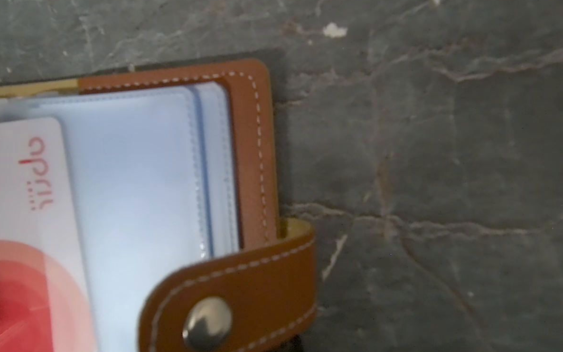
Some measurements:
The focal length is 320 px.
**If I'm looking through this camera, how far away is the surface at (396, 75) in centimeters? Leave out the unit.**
8.5

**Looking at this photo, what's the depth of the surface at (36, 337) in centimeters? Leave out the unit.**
9.9

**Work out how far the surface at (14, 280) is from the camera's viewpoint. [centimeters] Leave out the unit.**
9.6

